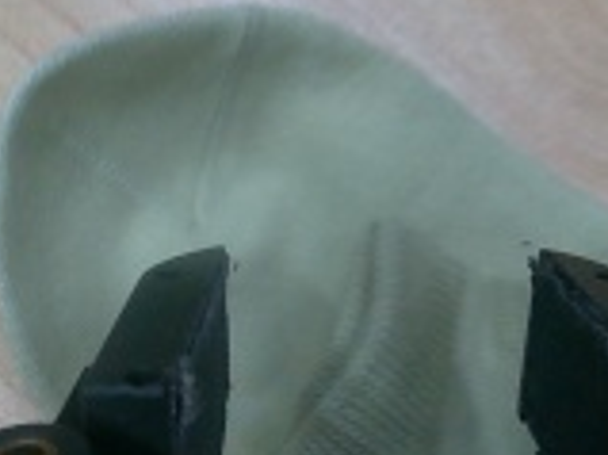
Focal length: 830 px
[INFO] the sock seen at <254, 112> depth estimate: 12 centimetres
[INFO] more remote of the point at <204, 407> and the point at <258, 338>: the point at <258, 338>
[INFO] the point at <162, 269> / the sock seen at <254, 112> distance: 4 centimetres
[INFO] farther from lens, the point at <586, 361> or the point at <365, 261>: the point at <365, 261>
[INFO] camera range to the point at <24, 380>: 12 centimetres
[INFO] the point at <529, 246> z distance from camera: 11 centimetres
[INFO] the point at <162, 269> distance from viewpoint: 10 centimetres
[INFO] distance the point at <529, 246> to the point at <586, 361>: 3 centimetres
